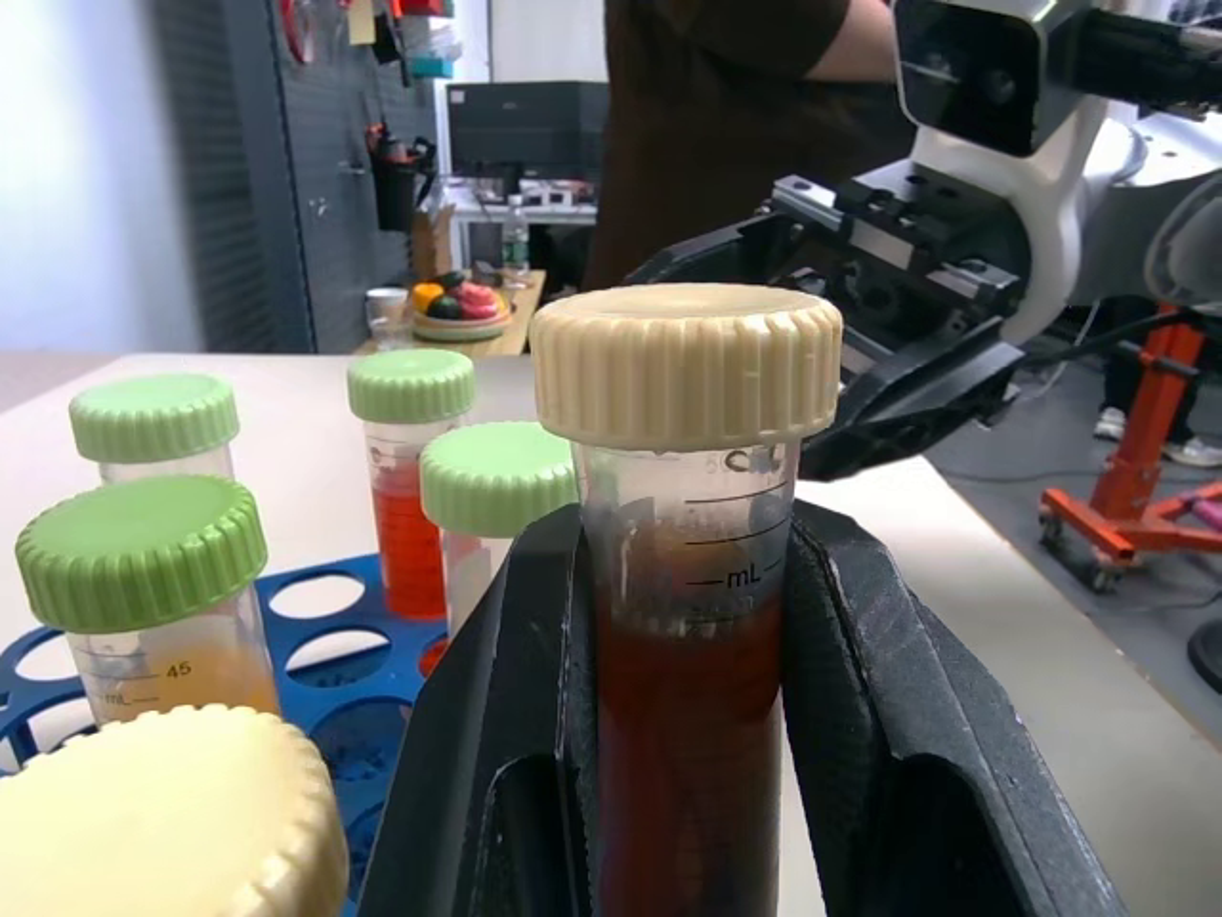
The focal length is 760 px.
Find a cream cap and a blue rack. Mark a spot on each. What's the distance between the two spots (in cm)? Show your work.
Cream cap: at (663, 367), depth: about 6.8 cm
Blue rack: at (350, 702), depth: about 19.2 cm
Offset in the image plane: about 10.0 cm
Depth offset = 19.2 - 6.8 = 12.4 cm
Straight-line distance = sqrt(offset in the image plane^2 + depth offset^2) = sqrt(10.0^2 + 12.4^2) = 15.9 cm
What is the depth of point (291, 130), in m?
1.047
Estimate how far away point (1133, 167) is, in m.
0.238
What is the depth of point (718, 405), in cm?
6.8
